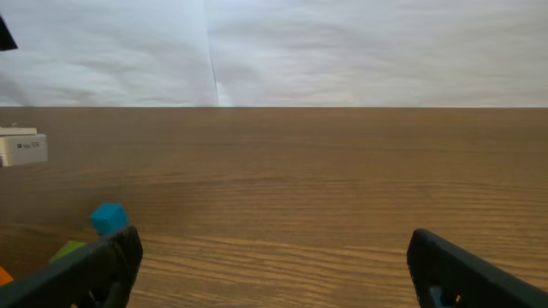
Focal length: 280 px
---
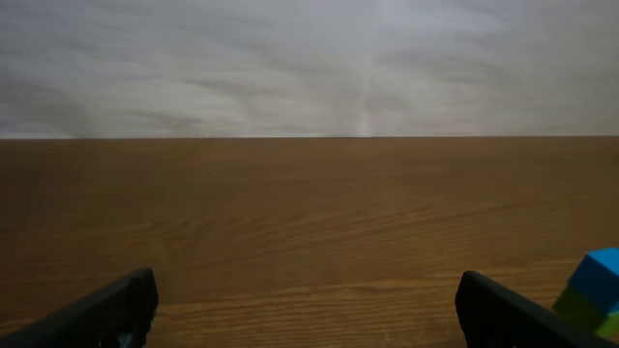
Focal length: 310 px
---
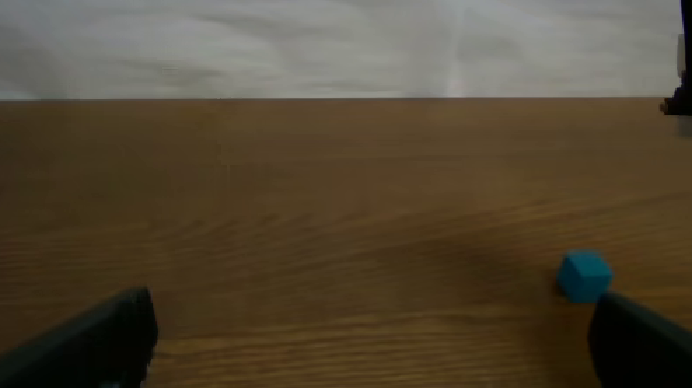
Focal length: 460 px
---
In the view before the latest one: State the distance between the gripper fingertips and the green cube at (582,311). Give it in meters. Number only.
0.242
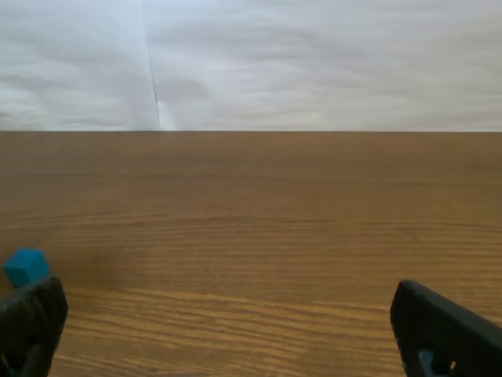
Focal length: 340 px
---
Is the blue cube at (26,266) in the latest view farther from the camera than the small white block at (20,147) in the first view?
Yes.
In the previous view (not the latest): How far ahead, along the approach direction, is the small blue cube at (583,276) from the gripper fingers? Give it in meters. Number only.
0.194
